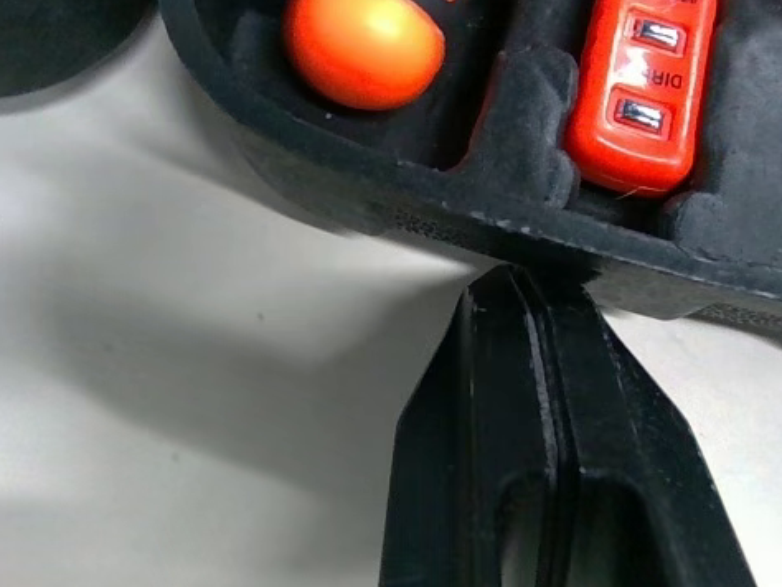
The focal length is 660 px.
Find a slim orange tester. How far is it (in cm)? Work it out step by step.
Pixel: (635, 121)
Edge pixels: (594, 13), (712, 31)
Apparent span = √((712 − 594)² + (31 − 13)²) = 119 px
Actual span ≈ 1.7 cm
Depth = focal length × actual span / apparent span = 660 × 1.7 / 119 = 9.4 cm
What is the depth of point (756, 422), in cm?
9.9
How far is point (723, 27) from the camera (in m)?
0.097
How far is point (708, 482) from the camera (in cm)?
6.2
